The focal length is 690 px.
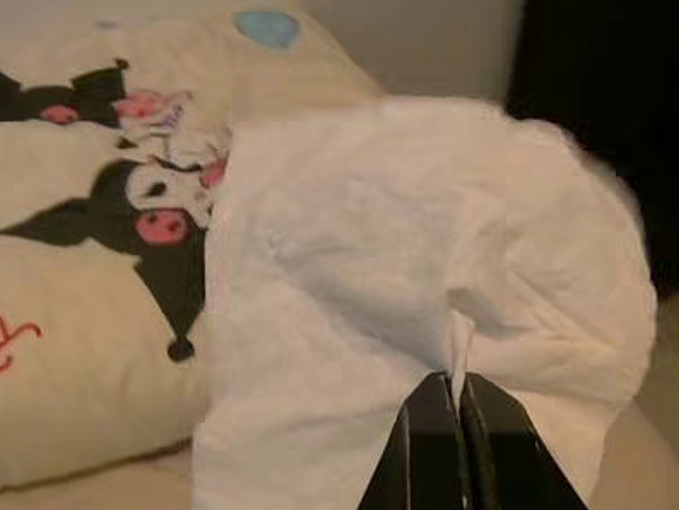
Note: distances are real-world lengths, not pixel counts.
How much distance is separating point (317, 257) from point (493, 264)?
0.115 feet

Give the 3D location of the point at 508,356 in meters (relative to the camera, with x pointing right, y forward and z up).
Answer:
(0.031, 0.124, -0.019)

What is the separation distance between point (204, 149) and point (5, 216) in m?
0.183

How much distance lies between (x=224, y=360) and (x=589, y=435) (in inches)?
2.84

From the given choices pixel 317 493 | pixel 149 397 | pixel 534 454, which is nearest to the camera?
pixel 534 454

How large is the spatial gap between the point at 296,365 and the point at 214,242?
0.033 meters

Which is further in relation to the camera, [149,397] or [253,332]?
[149,397]

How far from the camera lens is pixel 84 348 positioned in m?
0.523

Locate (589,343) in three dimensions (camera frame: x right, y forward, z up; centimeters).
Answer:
(4.8, 13.0, -1.7)

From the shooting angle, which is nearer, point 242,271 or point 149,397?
point 242,271

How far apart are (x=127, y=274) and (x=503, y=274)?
1.589 feet

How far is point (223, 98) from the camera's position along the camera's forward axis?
0.891 m

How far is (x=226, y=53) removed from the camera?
0.962 m

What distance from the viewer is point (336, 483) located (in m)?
0.122

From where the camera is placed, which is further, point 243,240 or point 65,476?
point 65,476

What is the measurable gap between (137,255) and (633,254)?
49.7 cm

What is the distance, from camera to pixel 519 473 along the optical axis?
0.078 metres

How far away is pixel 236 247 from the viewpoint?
0.145m

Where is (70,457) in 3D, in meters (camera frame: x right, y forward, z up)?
(-0.202, 0.534, -0.154)

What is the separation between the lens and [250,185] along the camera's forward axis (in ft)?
0.490

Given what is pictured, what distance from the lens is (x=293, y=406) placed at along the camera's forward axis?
13.0 centimetres

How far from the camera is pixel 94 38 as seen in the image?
962 mm

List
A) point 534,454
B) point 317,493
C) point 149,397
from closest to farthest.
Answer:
1. point 534,454
2. point 317,493
3. point 149,397
